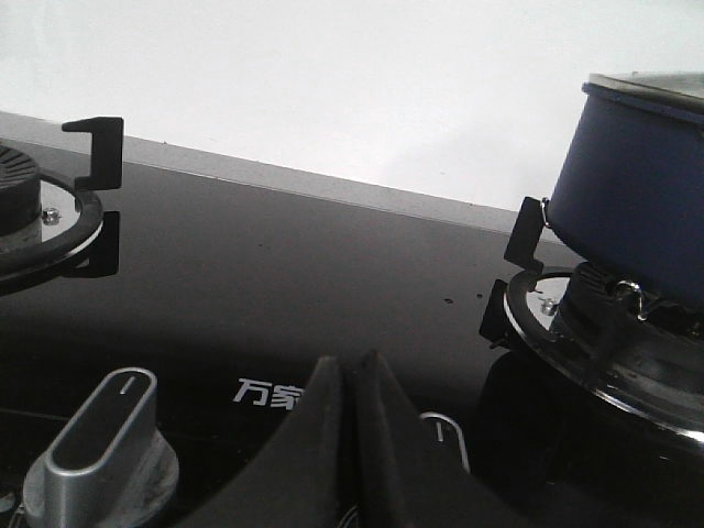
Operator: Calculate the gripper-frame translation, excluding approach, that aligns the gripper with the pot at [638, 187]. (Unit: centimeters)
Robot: Right: 13.8 centimetres; up: 0.5 centimetres.
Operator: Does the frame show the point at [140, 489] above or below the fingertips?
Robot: Below.
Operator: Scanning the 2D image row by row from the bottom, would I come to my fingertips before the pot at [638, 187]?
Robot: Yes.
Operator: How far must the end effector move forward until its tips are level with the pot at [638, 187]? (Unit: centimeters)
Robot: About 15.2 centimetres.
